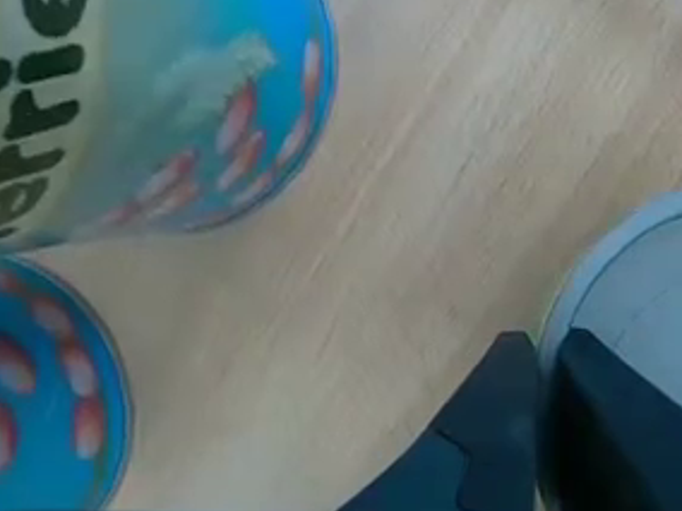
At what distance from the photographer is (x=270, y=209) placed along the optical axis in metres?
0.158

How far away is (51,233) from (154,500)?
89 millimetres

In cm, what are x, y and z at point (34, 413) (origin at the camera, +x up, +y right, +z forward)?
(-2.7, -5.2, 14.4)

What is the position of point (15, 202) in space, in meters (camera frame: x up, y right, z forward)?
(0.005, -0.033, 0.085)

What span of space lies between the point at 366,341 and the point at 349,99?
0.156 ft

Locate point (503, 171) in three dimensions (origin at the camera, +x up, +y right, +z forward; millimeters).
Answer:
(16, 31, 144)

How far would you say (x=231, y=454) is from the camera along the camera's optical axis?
0.165 m

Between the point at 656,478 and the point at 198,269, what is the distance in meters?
0.115

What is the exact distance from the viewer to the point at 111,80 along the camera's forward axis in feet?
0.279

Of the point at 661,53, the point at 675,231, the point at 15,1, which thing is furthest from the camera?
the point at 661,53

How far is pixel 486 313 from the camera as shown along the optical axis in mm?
148

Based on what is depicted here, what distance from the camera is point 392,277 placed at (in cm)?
15.2

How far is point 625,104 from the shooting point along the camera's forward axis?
5.39 inches

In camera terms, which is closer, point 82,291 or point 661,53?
point 661,53

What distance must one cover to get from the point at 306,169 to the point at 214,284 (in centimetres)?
3.0

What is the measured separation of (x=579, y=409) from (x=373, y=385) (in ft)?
0.255

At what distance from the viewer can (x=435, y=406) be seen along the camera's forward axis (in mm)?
153

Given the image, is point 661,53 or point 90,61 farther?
point 661,53

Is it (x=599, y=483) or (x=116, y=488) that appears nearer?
(x=599, y=483)

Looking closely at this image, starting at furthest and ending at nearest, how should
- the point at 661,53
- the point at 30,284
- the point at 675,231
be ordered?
the point at 30,284 > the point at 661,53 > the point at 675,231

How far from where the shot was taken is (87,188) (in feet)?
0.312

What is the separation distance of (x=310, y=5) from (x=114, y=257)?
0.217ft

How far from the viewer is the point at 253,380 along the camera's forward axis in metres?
0.162
